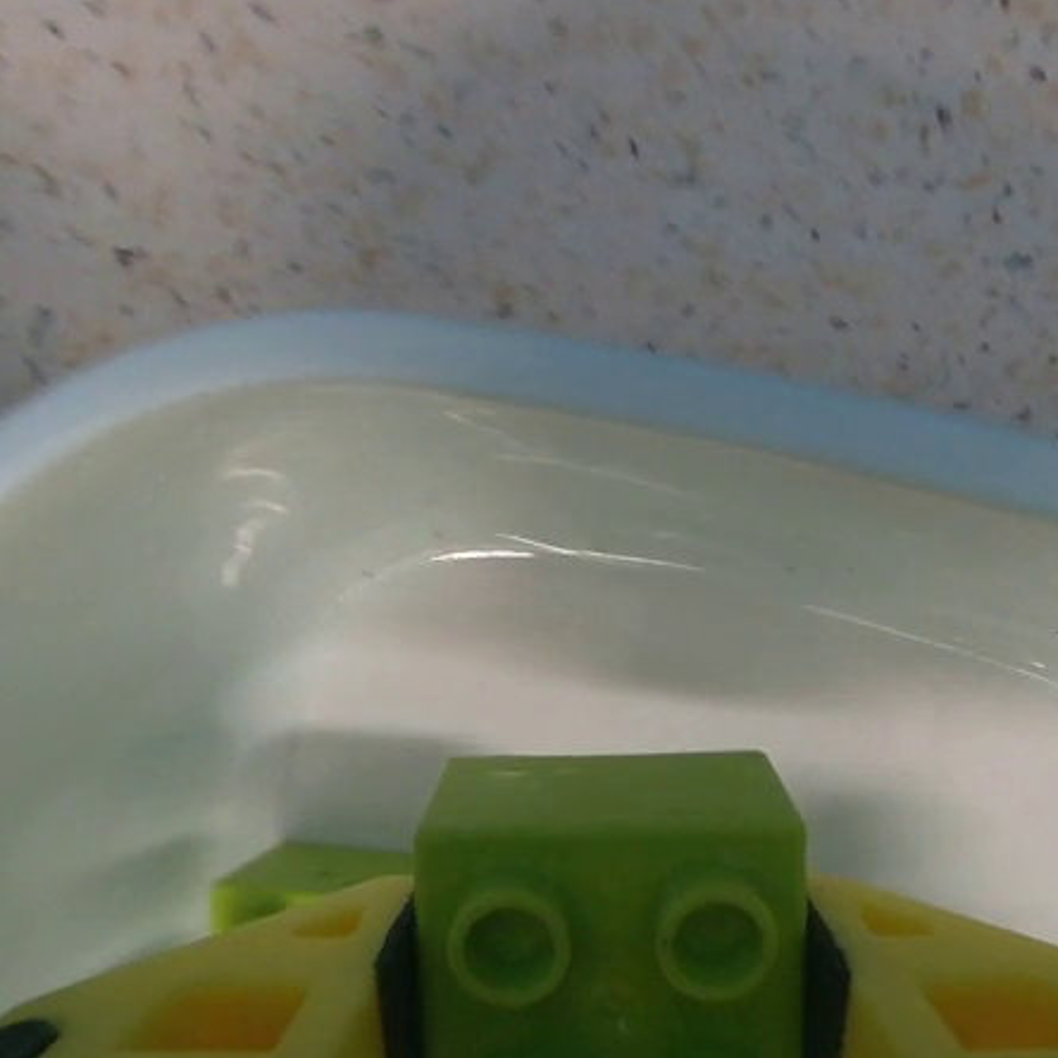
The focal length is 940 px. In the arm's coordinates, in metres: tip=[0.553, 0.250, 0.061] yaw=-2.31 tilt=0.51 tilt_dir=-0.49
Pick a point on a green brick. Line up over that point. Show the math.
Green brick: at (608, 830)
Going straight down, the gripper lands at: (608, 923)
Offset right in the image ≈ 0.003 m
Offset up in the image ≈ 0.013 m
Image right, in the arm's axes = (cos(yaw), sin(yaw)) = (cos(-2.31), sin(-2.31)) = (-0.674, -0.739)
Image up, in the arm's axes = (-sin(yaw), cos(yaw)) = (0.739, -0.674)
Move = offset right × image right + offset up × image up = 0.003 × (-0.674, -0.739) + 0.013 × (0.739, -0.674) = (0.008, -0.011) m
Goal = tip + move = (0.553, 0.250) + (0.008, -0.011) = (0.561, 0.239) m
Length of the move = √(0.008² + (-0.011)²) = 0.014 m
Lined up before the move (within 0.02 m)? 0.014 < 0.02, so yes
